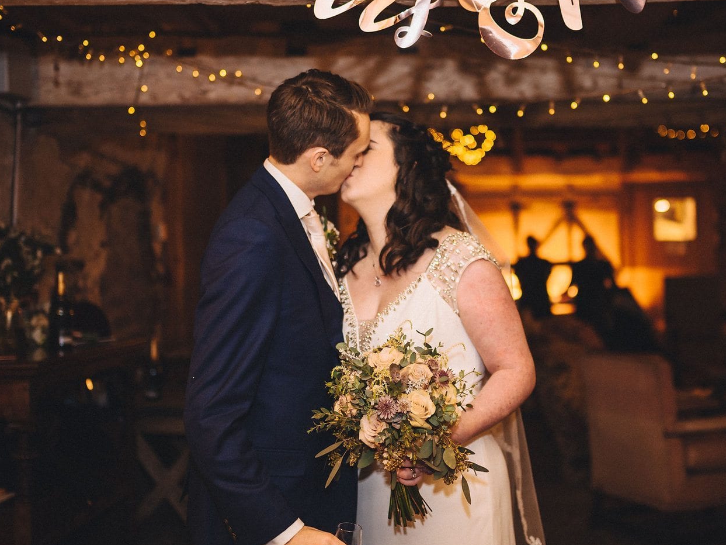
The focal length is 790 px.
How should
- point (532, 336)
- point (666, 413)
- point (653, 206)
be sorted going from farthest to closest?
point (653, 206) > point (532, 336) > point (666, 413)

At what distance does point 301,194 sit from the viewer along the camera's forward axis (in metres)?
1.95

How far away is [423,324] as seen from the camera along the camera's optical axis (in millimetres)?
2162

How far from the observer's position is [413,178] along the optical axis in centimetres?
231

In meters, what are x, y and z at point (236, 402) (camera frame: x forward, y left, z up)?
(1.70, 0.27, -0.27)

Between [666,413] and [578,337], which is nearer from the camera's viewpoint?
[666,413]

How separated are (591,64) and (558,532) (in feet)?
8.79

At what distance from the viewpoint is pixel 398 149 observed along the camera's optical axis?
231 cm

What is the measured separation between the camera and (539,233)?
1094cm

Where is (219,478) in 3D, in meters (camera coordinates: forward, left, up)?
(1.69, 0.30, -0.43)

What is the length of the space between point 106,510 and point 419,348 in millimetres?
2337

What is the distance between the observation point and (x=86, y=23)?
467cm

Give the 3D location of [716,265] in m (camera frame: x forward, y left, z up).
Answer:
(10.76, -4.98, 0.10)

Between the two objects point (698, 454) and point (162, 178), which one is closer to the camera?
point (698, 454)

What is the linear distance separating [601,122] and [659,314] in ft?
22.0

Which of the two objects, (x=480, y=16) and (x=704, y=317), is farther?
(x=704, y=317)

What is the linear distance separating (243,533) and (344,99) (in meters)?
1.02

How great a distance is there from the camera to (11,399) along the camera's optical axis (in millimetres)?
2942

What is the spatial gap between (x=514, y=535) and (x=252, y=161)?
782cm

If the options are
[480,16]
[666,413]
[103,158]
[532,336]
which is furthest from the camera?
[532,336]

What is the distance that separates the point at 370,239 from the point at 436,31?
7.99 feet

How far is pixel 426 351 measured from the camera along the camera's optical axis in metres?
1.84

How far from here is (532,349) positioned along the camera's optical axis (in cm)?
641
